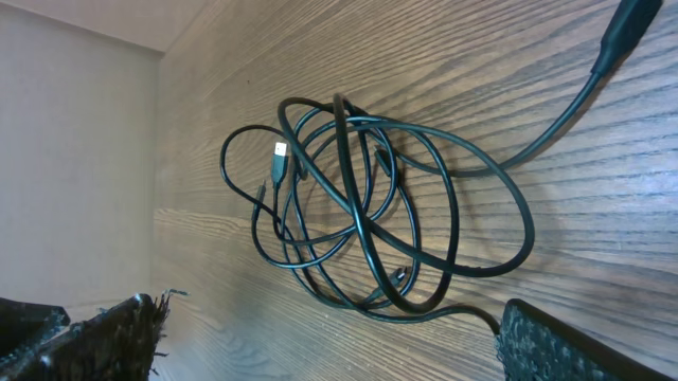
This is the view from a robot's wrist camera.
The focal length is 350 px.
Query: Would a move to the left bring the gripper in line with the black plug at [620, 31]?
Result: No.
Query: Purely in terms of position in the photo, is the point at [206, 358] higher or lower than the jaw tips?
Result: Lower.
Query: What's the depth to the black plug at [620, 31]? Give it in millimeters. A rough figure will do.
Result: 153
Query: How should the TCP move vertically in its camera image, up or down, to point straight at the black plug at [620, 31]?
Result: up
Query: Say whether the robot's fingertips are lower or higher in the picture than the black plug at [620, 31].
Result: Lower.
